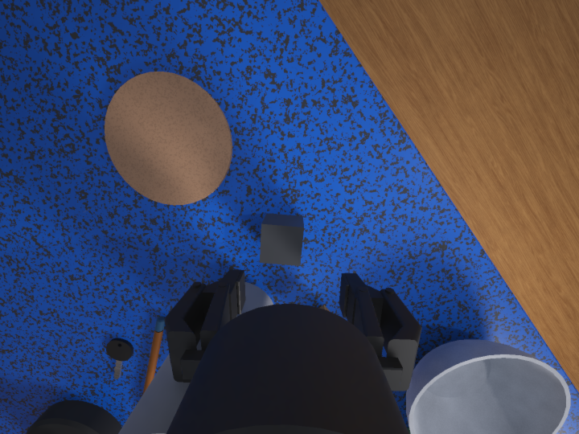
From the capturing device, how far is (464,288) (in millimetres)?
191

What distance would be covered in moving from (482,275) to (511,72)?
3.424 feet

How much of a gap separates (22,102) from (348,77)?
23.0cm

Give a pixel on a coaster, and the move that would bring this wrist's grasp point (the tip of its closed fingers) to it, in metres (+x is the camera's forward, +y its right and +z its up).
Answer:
(168, 138), offset (0.006, -0.088, 0.104)

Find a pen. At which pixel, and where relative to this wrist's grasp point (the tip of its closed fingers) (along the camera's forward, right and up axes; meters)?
(154, 351), offset (0.055, -0.127, -0.077)

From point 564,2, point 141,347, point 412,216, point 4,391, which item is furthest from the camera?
point 564,2

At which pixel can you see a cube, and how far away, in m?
(281, 239), 0.153 m

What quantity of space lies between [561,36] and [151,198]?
1.339 metres

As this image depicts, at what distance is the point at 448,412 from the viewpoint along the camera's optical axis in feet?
0.701

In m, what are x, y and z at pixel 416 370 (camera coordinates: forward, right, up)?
(0.186, 0.105, -0.127)

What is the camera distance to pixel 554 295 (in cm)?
103.4

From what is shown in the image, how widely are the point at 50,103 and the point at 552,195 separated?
56.99 inches

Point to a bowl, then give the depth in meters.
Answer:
(485, 391), 0.211 meters

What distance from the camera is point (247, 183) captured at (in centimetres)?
17.2

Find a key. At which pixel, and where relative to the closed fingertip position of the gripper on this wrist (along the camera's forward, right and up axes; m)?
(119, 353), offset (0.062, -0.165, -0.083)

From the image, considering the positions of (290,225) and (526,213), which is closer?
(290,225)

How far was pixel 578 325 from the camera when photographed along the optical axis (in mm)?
1073

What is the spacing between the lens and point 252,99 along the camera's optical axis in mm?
156

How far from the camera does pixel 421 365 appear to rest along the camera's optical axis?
0.606ft

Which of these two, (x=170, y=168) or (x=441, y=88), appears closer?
(x=170, y=168)

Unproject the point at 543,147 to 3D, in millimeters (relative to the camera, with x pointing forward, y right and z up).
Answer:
(866, 976, 268)

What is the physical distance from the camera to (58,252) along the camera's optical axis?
192 millimetres
